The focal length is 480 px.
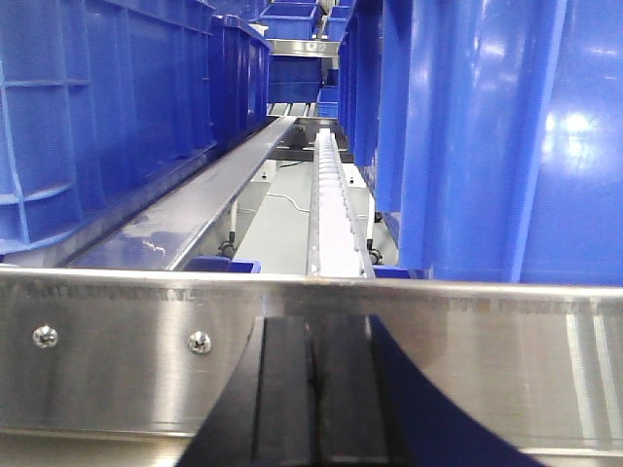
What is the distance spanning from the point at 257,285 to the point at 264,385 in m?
0.116

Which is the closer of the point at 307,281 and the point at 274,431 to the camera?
the point at 274,431

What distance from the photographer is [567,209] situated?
0.209m

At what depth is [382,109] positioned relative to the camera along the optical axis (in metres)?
0.324

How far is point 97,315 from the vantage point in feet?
0.661

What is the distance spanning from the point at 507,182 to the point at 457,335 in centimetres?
6.9

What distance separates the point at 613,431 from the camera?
0.199m

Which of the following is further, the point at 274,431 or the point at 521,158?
the point at 521,158

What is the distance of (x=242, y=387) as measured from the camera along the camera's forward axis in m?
0.085

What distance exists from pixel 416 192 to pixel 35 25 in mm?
199

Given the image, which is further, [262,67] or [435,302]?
[262,67]

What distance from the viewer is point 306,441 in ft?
0.235

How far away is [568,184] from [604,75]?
0.045 meters

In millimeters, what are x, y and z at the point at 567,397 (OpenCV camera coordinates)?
(104, 76, 198)

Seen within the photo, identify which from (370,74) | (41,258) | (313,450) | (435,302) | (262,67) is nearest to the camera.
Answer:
(313,450)

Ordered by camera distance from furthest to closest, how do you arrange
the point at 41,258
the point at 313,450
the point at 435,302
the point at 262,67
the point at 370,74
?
the point at 262,67, the point at 370,74, the point at 41,258, the point at 435,302, the point at 313,450

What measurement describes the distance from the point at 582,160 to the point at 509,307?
6.9cm

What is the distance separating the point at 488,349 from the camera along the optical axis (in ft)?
0.645

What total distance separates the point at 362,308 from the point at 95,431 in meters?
0.125

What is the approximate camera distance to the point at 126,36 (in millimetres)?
319

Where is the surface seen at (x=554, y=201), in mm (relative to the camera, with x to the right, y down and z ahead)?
(103, -5, 207)

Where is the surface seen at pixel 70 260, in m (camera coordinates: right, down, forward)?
(-0.135, 0.026, 0.266)

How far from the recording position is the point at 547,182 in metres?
0.204
